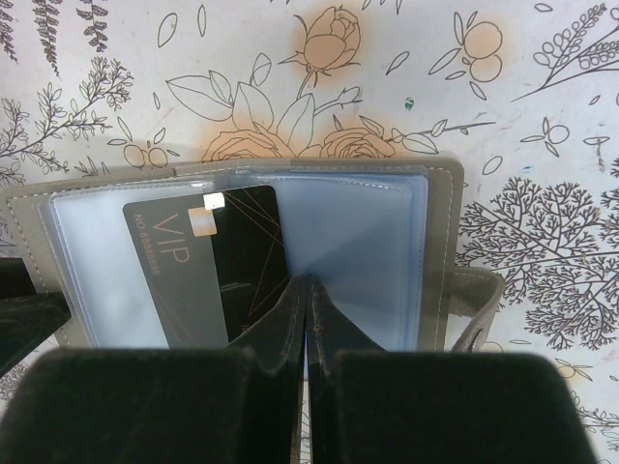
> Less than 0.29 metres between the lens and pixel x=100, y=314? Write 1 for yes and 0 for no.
1
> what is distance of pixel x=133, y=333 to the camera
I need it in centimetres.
15 centimetres
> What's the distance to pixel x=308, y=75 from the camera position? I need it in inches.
5 inches
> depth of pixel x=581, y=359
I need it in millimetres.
147 millimetres
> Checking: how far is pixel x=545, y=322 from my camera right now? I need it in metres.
0.14 metres
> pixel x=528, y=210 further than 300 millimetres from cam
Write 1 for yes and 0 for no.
0
